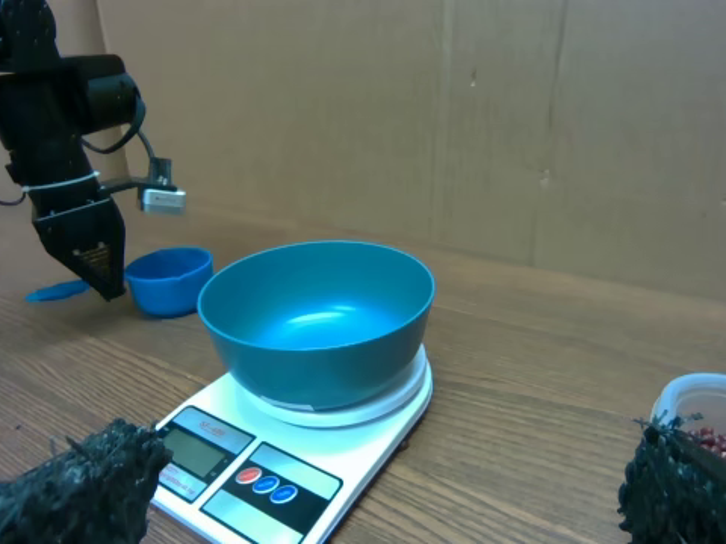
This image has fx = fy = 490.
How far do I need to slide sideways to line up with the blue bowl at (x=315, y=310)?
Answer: 3.0 in left, approximately.
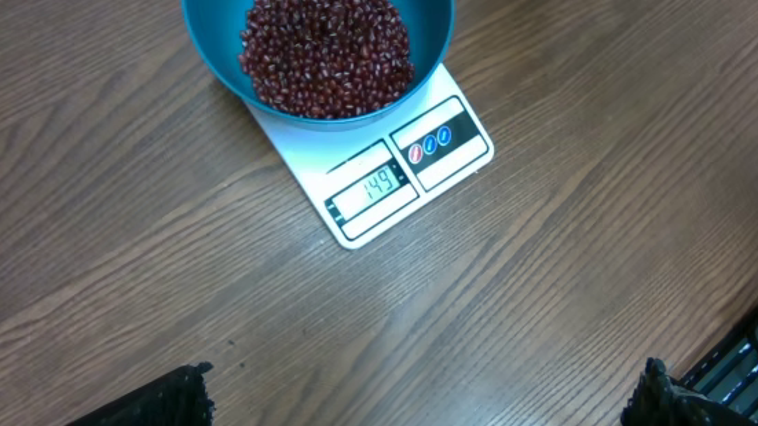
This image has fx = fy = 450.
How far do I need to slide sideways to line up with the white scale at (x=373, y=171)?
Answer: 1.7 in left, approximately.
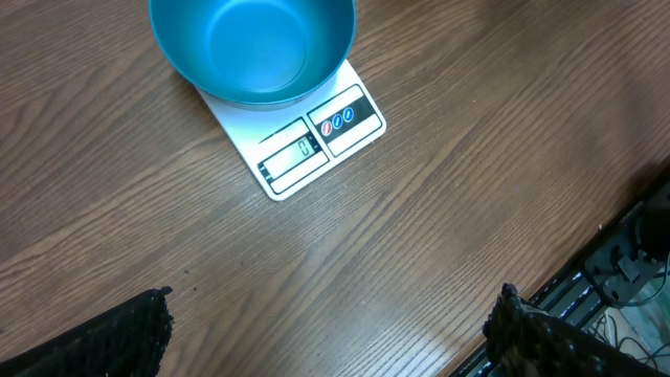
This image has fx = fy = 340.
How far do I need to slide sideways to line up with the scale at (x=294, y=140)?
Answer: 1.7 in left, approximately.
